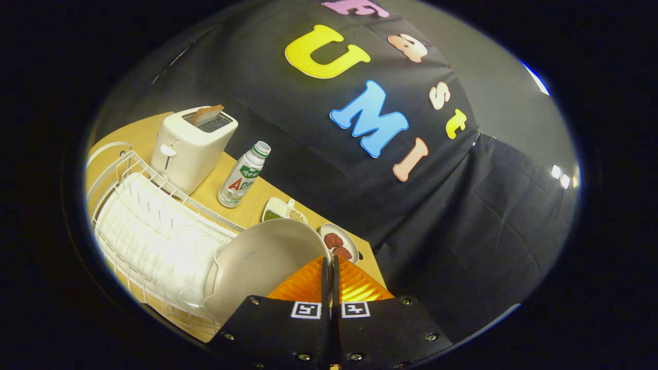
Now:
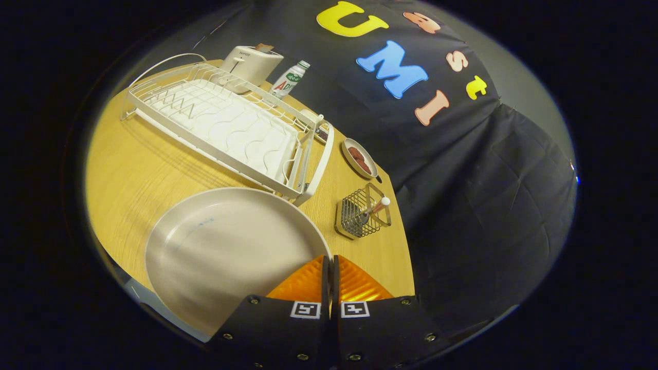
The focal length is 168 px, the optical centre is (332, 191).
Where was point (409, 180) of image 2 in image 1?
[389, 237]
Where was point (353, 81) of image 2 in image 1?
[326, 144]
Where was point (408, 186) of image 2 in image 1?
[389, 243]
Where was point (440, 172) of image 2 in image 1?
[421, 225]
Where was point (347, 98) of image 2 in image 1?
[319, 164]
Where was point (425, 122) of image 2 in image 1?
[404, 178]
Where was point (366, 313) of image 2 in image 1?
on the gripper
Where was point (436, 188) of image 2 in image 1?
[417, 241]
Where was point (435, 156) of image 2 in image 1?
[414, 208]
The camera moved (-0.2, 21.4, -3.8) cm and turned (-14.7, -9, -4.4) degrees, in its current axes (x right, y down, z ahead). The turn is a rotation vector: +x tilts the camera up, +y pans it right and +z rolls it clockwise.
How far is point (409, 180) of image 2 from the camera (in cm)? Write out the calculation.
Same point in image 1: (389, 237)
Lens distortion: too large to triangulate
Depth ≈ 114.3 cm
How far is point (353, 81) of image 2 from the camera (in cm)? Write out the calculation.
Same point in image 1: (326, 144)
Lens distortion: too large to triangulate
Depth ≈ 66.3 cm
